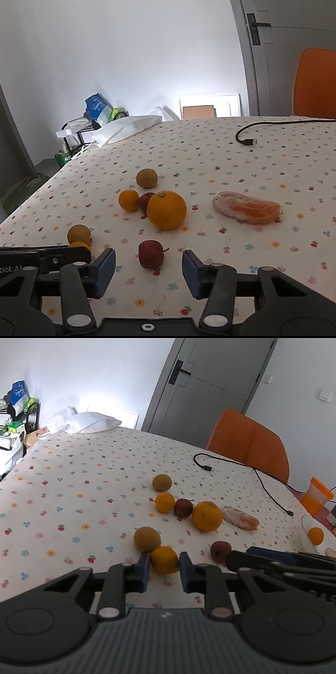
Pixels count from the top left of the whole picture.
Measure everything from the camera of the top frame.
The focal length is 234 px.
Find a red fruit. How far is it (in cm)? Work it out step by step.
Pixel: (150, 253)
Opposite edges: (145, 268), (156, 240)
Size in pixels = sqrt((156 - 145)**2 + (268 - 240)**2) = 30 px
Physical size ~ 2.6 cm
Distance = focal length * physical size / size in pixels = 234 * 2.6 / 30 = 20.3 cm
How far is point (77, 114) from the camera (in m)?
2.123
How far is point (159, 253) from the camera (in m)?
0.192
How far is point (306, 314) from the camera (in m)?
0.051
